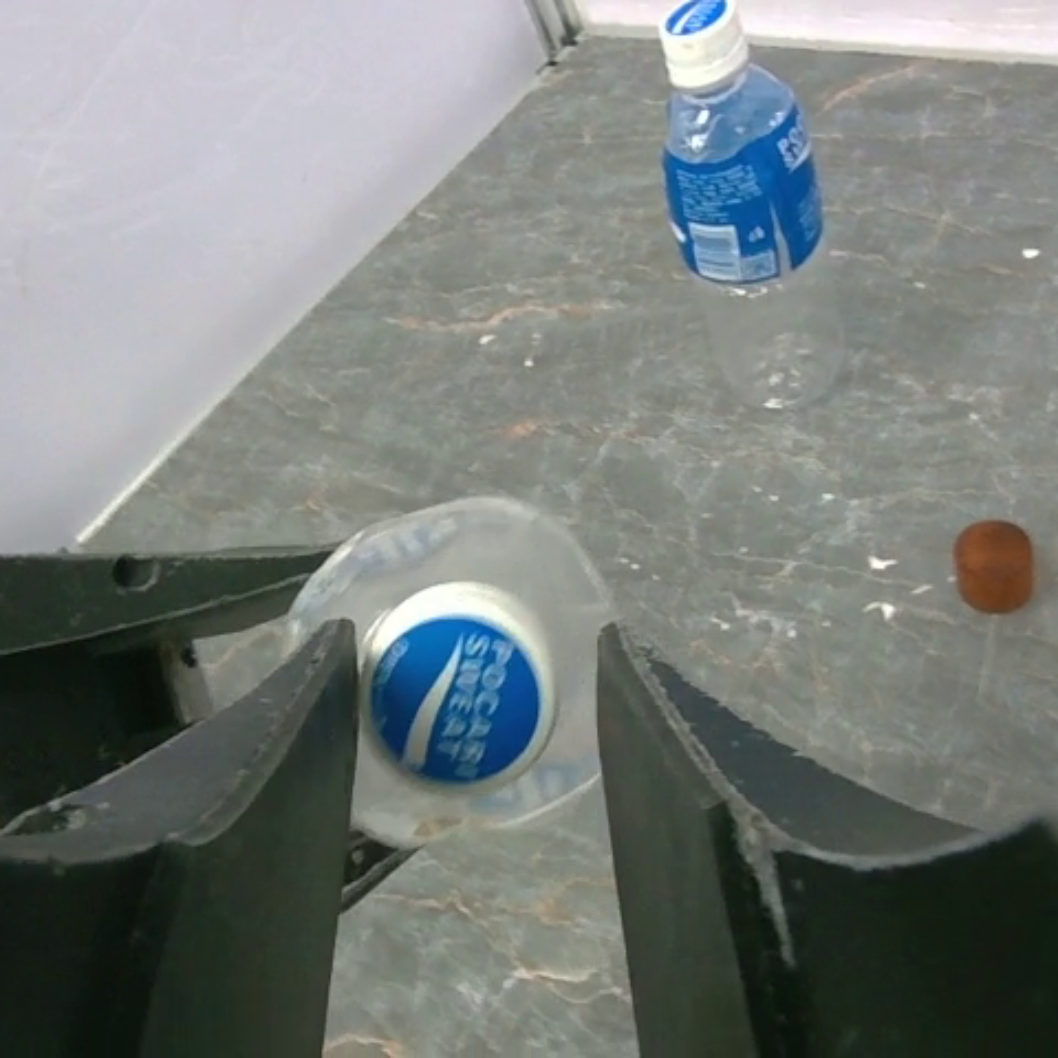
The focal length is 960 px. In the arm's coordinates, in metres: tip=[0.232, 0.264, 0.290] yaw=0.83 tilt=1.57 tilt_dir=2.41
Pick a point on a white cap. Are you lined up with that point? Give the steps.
White cap: pixel (691, 49)
Going straight down, the gripper lands at: (792, 1015)
Error right in the picture ≈ 0.055 m (measured parallel to the ground, though from here the point appears left of the landing spot)
Error up in the picture ≈ 0.293 m
Picture right, in the arm's axes = (cos(yaw), sin(yaw)) = (cos(0.83), sin(0.83)) = (0.675, 0.738)
Picture up, in the arm's axes = (-sin(yaw), cos(yaw)) = (-0.738, 0.675)
Move = error right * picture right + error up * picture up = 0.055 * (0.675, 0.738) + 0.293 * (-0.738, 0.675) = (-0.179, 0.238) m
New position = tip + move = (0.232, 0.264) + (-0.179, 0.238) = (0.053, 0.502) m
Distance to move = sqrt((-0.179)^2 + 0.238^2) = 0.298 m
Lined up (within 0.02 m)? 0.298 >= 0.02, so no
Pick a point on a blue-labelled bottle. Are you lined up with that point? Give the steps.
Blue-labelled bottle: pixel (737, 153)
Going straight down, the gripper lands at: (792, 1015)
Error right in the picture ≈ 0.061 m (measured parallel to the ground, though from here the point appears left of the landing spot)
Error up in the picture ≈ 0.281 m
Picture right, in the arm's axes = (cos(yaw), sin(yaw)) = (cos(0.83), sin(0.83)) = (0.675, 0.738)
Picture up, in the arm's axes = (-sin(yaw), cos(yaw)) = (-0.738, 0.675)
Move = error right * picture right + error up * picture up = 0.061 * (0.675, 0.738) + 0.281 * (-0.738, 0.675) = (-0.166, 0.235) m
New position = tip + move = (0.232, 0.264) + (-0.166, 0.235) = (0.066, 0.499) m
Distance to move = sqrt((-0.166)^2 + 0.235^2) = 0.288 m
Lined up (within 0.02 m)? 0.288 >= 0.02, so no
